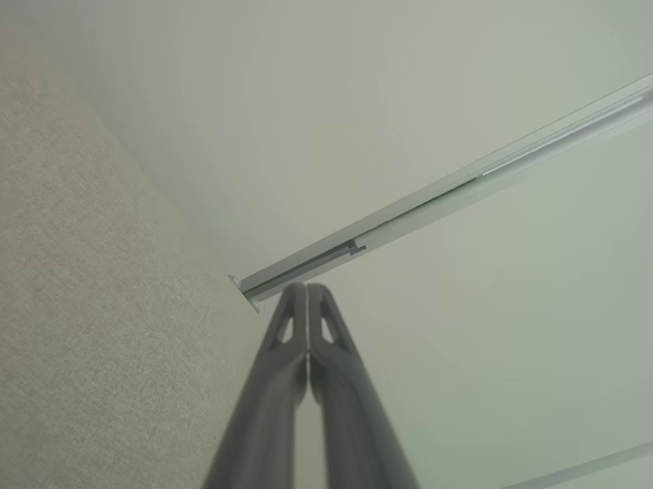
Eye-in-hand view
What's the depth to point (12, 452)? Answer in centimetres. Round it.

Point (12, 452) sits about 14 centimetres away.

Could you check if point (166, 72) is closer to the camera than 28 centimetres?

No

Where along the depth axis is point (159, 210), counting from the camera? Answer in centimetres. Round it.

That's 36 centimetres.

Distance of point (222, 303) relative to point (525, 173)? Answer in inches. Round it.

Looks like 23 inches.

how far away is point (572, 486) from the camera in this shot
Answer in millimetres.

1082 millimetres from the camera.

